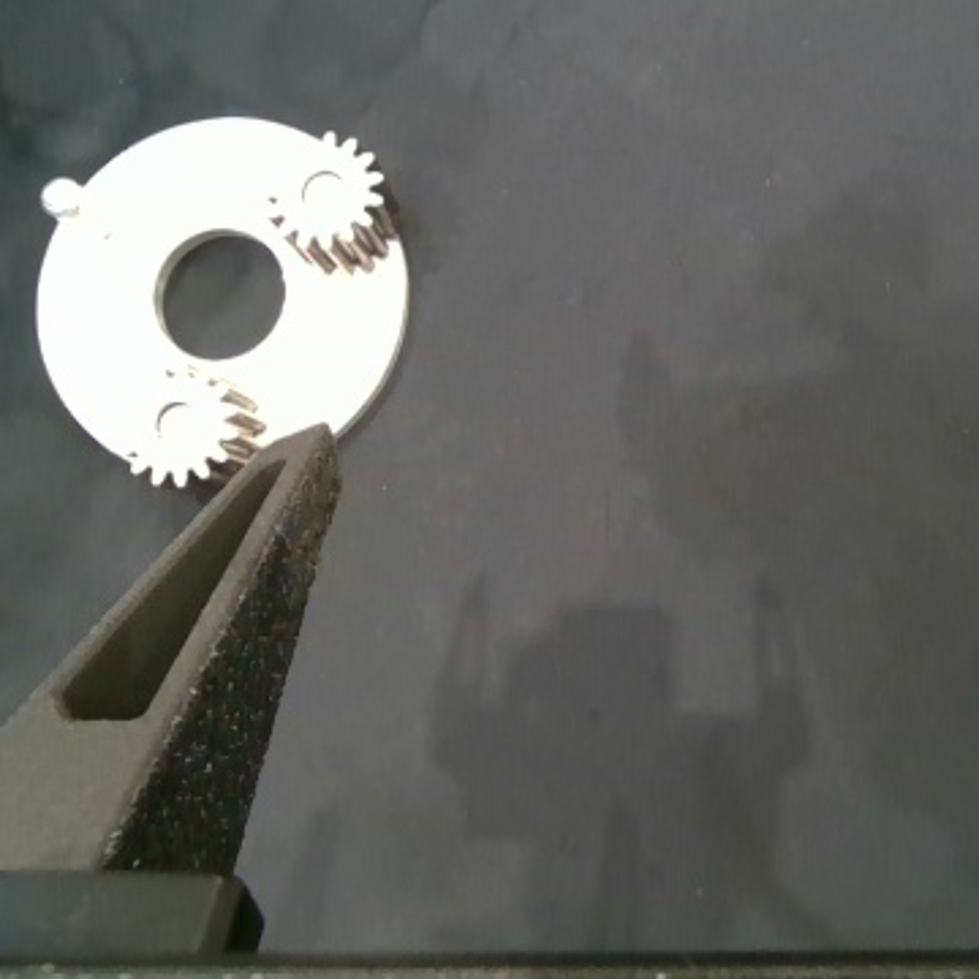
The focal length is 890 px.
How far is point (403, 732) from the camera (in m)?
0.314
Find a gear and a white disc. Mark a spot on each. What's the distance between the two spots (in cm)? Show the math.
Gear: at (333, 213), depth ≈ 31.0 cm
White disc: at (186, 189), depth ≈ 33.3 cm
Offset in the image plane ≈ 6.5 cm
Depth offset = 33.3 − 31.0 = 2.3 cm
Total distance = √(offset in the image plane² + depth offset²) = √(6.5² + 2.3²) = 6.9 cm
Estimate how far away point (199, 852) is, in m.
0.082
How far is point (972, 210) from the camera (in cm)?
32.8
